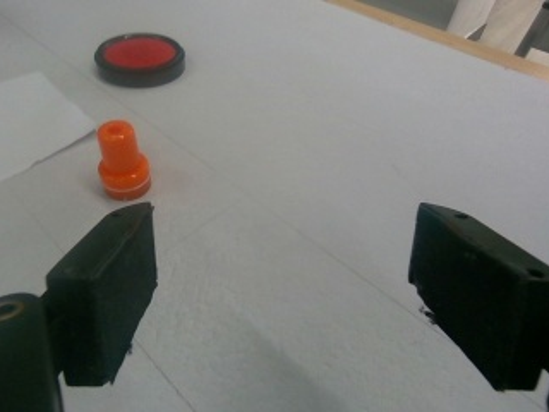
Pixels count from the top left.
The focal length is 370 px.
Question: Is a finger opening of 4 cm too small for the small orange stamp at 122,160? (Y/N)
Answer: N

Question: right or left: to end up in the horizontal centre of the frame, which way does the small orange stamp at 122,160 move?
Answer: right

